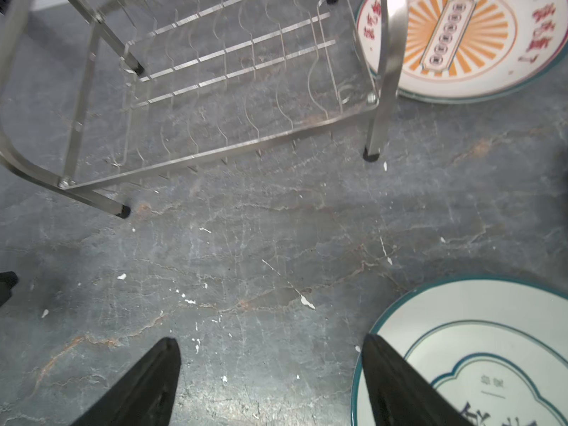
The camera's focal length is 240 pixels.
Please give the horizontal and the vertical move that line up the jaws with the teal-rimmed plate near (515, 352). (Unit: centimeters) -> 18.4 right / 7.9 down
Is the gripper going to be short of the teal-rimmed plate near (515, 352) even after moving 10 cm in the direction it points? -> nope
